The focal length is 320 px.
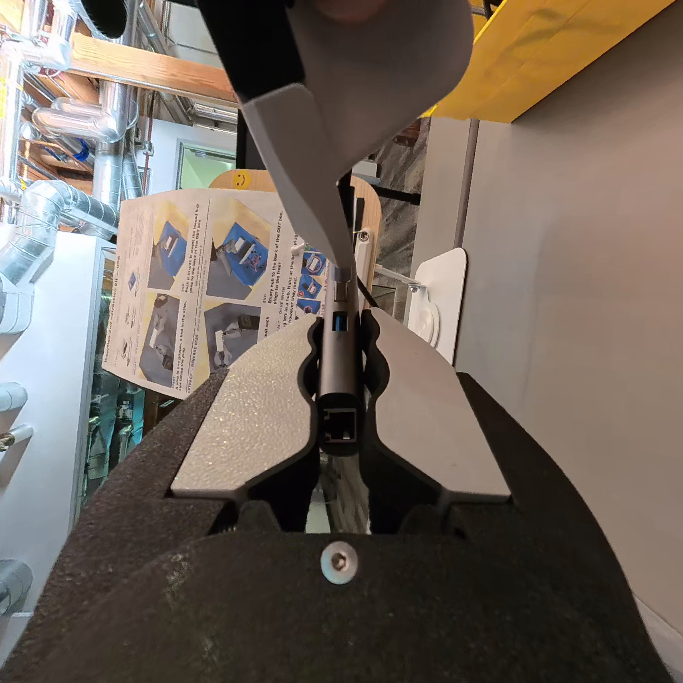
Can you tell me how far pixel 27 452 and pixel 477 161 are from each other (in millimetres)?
3416

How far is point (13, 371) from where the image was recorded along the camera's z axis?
2403mm

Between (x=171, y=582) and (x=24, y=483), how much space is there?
138.80 inches

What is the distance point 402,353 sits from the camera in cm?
10.2

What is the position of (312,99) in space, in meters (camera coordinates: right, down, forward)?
(-0.006, -0.053, 0.070)

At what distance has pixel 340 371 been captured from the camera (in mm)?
95

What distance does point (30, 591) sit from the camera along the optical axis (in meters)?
2.511

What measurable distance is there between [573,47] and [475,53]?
0.070m

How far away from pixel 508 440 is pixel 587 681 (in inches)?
1.59

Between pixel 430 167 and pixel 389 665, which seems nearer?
pixel 389 665

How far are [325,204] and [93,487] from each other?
4344 millimetres

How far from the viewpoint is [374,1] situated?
67mm

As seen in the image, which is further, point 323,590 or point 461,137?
point 461,137

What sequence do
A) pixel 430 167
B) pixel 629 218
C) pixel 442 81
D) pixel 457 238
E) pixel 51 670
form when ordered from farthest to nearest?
pixel 430 167
pixel 457 238
pixel 629 218
pixel 442 81
pixel 51 670

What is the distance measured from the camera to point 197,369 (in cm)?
43.0

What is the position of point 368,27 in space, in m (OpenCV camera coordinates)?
(0.006, -0.070, 0.070)

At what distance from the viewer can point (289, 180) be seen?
0.267ft

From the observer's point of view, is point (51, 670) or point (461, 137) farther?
point (461, 137)

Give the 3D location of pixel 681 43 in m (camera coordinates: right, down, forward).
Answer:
(0.207, -0.182, 0.191)

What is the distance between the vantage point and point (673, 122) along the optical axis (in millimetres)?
191

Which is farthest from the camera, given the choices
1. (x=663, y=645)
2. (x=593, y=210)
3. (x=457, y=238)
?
(x=457, y=238)

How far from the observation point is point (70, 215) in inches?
105.77

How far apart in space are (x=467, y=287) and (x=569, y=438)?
0.700ft
